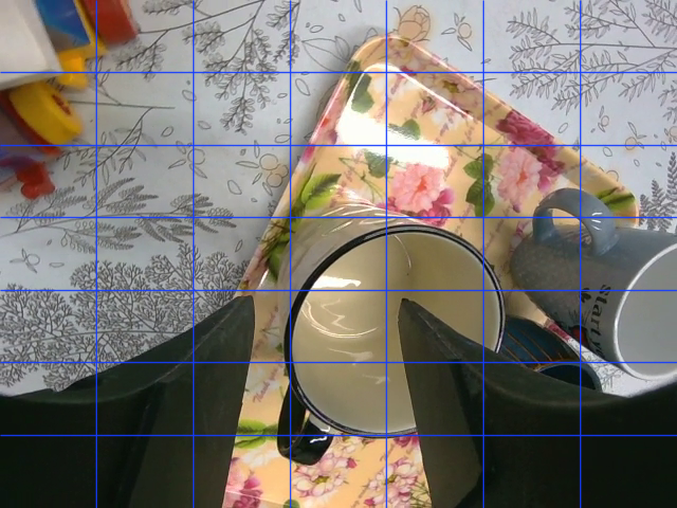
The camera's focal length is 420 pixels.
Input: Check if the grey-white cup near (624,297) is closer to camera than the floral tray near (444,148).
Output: yes
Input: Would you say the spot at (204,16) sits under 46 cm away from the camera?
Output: yes
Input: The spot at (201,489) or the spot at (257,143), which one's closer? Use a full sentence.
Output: In the comparison between the spot at (257,143) and the spot at (201,489), the closer to the camera is the spot at (201,489).
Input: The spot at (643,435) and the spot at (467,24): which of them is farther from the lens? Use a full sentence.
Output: Measured from the camera, the farther of the spot at (643,435) and the spot at (467,24) is the spot at (467,24).
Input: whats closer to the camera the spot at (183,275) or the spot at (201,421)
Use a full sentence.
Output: Checking the spot at (183,275) against the spot at (201,421), the one with less depth is the spot at (201,421).
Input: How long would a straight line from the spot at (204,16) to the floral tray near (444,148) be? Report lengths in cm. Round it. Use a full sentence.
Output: The distance of the spot at (204,16) from the floral tray near (444,148) is about 14 cm.
